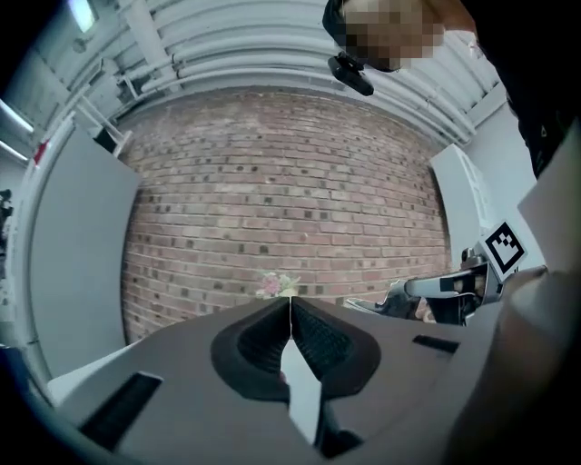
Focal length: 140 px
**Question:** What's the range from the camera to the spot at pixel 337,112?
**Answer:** Relative to the camera, the spot at pixel 337,112 sits at a depth of 89.9cm.

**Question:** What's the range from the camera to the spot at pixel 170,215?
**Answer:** Relative to the camera, the spot at pixel 170,215 sits at a depth of 60.8cm.

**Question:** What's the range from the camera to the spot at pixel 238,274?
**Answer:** Relative to the camera, the spot at pixel 238,274 sits at a depth of 58.3cm.

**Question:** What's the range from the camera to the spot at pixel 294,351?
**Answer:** Relative to the camera, the spot at pixel 294,351 sits at a depth of 43.2cm.

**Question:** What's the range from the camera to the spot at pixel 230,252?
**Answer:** Relative to the camera, the spot at pixel 230,252 sits at a depth of 60.1cm.

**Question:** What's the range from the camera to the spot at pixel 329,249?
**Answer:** Relative to the camera, the spot at pixel 329,249 sits at a depth of 64.7cm.

